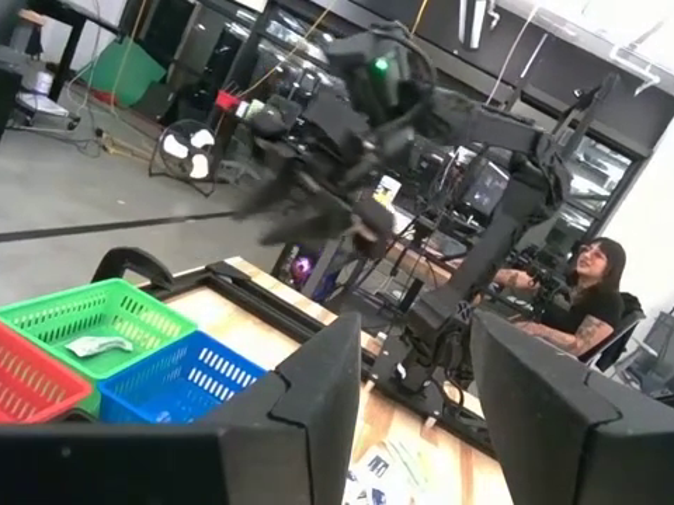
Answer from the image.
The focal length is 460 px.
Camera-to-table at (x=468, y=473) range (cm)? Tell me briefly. Approximately 59.6 cm.
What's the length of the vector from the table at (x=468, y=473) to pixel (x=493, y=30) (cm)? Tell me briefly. About 392.7 cm.
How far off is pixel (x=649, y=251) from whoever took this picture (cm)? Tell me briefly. Looks like 331.8 cm.
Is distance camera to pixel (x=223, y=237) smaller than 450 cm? yes
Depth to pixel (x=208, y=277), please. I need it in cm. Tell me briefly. About 74.9 cm.
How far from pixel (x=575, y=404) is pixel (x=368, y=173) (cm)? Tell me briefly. 40.4 cm or so.
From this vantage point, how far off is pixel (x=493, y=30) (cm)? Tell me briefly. Estimated at 368.3 cm.
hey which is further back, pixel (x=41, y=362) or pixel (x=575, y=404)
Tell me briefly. I think pixel (x=41, y=362).
